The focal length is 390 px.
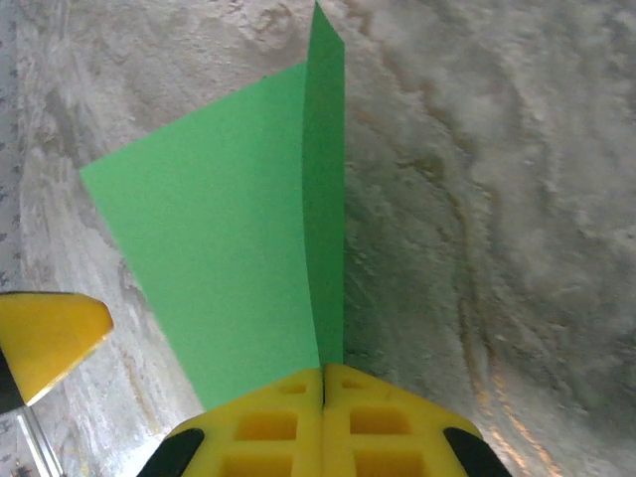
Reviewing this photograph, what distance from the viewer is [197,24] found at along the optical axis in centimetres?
18.2

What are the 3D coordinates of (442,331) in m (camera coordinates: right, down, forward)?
(0.035, 0.026, 0.110)

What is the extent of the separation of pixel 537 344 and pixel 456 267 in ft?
0.087

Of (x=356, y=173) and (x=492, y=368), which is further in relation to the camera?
(x=356, y=173)

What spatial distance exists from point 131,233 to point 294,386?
6.7cm

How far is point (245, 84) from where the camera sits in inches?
6.33

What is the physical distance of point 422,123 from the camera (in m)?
0.110

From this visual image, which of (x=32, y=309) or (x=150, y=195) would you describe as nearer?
(x=150, y=195)

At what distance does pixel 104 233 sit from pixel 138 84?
113 mm

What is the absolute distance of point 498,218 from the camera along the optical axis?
3.86 inches

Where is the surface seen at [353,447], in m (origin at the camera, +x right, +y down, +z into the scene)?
(0.005, 0.031, 0.058)

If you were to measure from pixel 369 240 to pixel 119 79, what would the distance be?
213mm

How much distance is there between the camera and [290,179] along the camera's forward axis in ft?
0.299

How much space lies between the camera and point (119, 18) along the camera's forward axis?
0.240 meters

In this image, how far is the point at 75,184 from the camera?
0.320m

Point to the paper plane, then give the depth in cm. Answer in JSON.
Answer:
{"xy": [238, 238], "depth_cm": 10.1}

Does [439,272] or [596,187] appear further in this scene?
[439,272]

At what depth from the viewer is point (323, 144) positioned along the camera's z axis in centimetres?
9.0
